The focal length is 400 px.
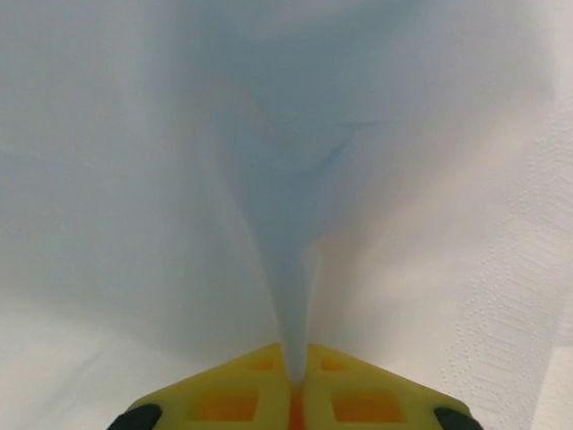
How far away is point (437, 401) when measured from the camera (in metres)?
0.063

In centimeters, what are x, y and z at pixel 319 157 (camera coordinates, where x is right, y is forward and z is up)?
(0.9, 10.5, 1.5)

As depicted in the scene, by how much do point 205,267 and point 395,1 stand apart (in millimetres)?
87

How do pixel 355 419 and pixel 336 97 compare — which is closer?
pixel 355 419

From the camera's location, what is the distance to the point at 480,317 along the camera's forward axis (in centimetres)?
11.7

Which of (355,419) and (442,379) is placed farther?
(442,379)

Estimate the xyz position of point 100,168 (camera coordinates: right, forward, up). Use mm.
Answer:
(-48, 103, 12)

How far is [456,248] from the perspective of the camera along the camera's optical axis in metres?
0.113

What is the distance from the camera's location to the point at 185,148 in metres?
0.107

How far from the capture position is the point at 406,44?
0.103m

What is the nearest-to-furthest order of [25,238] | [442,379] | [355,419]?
[355,419] < [25,238] < [442,379]

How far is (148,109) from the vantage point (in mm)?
103

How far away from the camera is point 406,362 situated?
119mm

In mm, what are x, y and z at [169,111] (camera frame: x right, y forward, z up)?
(-31, 105, 27)

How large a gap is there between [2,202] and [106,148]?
27mm

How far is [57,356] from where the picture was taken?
11.1cm

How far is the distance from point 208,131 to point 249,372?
0.062 metres

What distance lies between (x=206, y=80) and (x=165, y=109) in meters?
0.013

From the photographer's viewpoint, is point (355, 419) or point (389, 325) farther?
point (389, 325)

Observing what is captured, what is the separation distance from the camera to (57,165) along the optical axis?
0.324 feet

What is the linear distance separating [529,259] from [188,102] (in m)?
0.106

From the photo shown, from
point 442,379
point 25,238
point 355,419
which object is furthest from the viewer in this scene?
point 442,379
